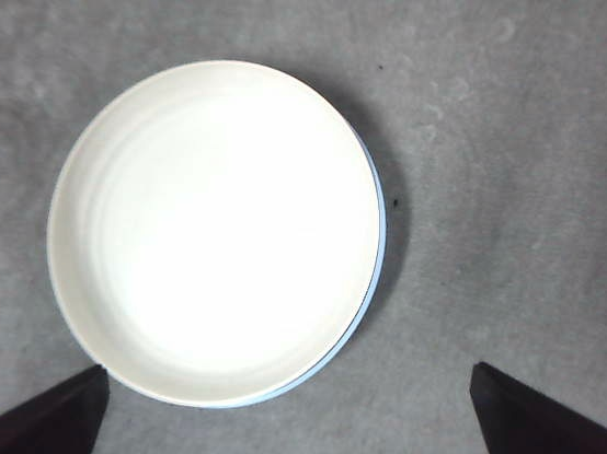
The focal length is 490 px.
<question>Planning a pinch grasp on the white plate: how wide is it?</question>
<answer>8.1 inches.</answer>
